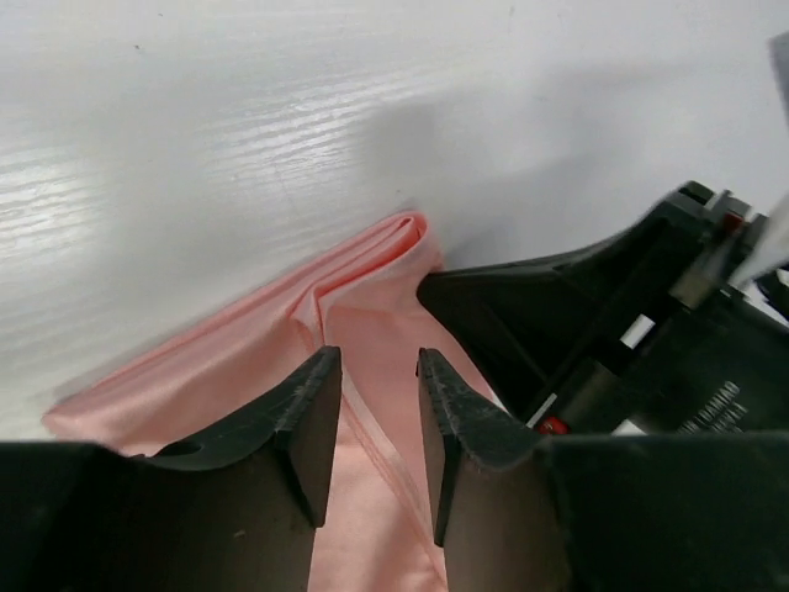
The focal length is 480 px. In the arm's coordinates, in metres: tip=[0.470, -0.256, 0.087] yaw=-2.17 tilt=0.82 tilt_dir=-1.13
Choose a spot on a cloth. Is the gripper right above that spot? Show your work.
Cloth: at (351, 301)
Going straight down, the gripper lands at: (309, 311)
Gap right in the image: about 0.021 m
Gap up in the image: about 0.002 m
Image right, in the arm's axes = (cos(yaw), sin(yaw)) = (cos(-2.17), sin(-2.17)) = (-0.564, -0.826)
Image up, in the arm's axes = (-sin(yaw), cos(yaw)) = (0.826, -0.564)
Move = gap right * image right + gap up * image up = 0.021 * (-0.564, -0.826) + 0.002 * (0.826, -0.564) = (-0.010, -0.018) m
Target = tip + move = (0.470, -0.256) + (-0.010, -0.018) = (0.460, -0.274) m
Length of the move = sqrt((-0.010)^2 + (-0.018)^2) = 0.021 m
Lined up (within 0.02 m)? 0.021 >= 0.02, so no
